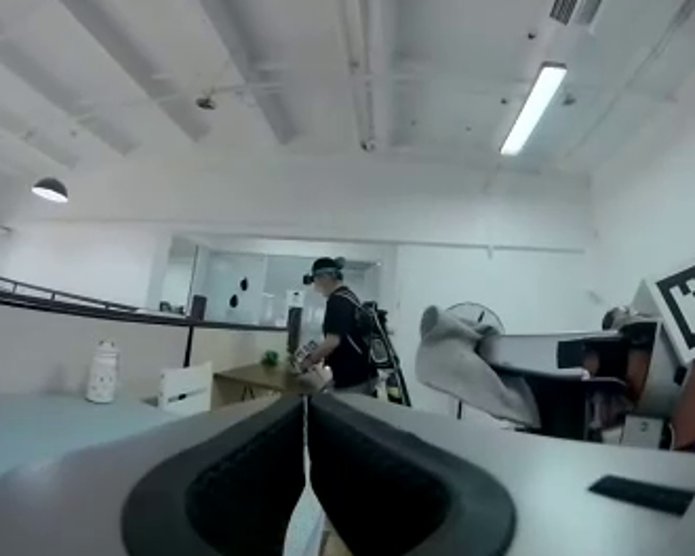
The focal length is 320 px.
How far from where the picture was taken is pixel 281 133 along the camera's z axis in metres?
3.977

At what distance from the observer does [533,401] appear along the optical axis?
232 mm

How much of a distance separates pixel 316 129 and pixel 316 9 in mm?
1818

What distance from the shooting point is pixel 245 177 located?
4.347m

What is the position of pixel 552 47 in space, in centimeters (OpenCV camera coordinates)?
(165.5, -169.2, 188.5)

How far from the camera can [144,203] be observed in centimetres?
430.4

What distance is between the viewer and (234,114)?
3716mm

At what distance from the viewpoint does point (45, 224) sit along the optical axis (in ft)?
13.818

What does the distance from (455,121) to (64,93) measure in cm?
518.5

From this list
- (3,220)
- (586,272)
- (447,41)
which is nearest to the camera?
(447,41)

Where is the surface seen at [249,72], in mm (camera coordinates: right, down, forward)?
(-1006, -2200, 2844)

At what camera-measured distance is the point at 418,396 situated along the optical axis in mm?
3560

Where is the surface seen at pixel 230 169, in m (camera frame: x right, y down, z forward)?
(-1.755, -1.637, 4.375)

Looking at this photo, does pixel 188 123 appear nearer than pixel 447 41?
No

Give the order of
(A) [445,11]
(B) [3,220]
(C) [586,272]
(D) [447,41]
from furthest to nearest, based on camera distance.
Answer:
1. (B) [3,220]
2. (C) [586,272]
3. (D) [447,41]
4. (A) [445,11]

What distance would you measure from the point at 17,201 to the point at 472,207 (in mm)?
8208

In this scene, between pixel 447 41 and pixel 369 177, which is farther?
pixel 369 177

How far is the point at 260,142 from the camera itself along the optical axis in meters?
4.303

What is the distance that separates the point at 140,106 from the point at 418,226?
13.374 feet

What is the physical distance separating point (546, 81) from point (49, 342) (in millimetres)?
3055

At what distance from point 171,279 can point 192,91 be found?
303.1cm

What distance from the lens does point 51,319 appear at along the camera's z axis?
0.667 m

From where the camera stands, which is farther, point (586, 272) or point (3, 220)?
point (3, 220)
